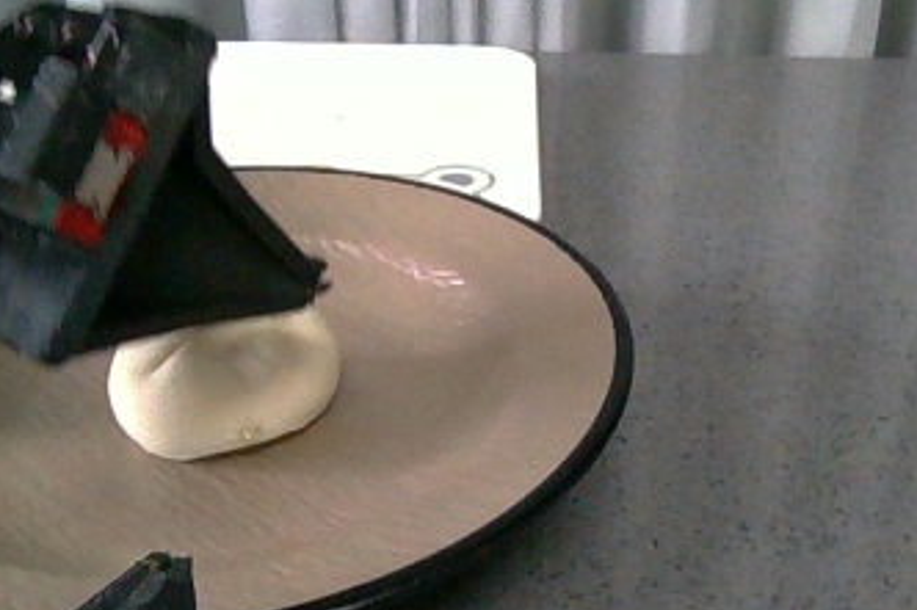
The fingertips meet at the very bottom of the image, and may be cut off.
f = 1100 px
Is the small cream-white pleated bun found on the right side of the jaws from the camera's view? no
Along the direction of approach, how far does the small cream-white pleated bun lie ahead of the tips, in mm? about 157 mm
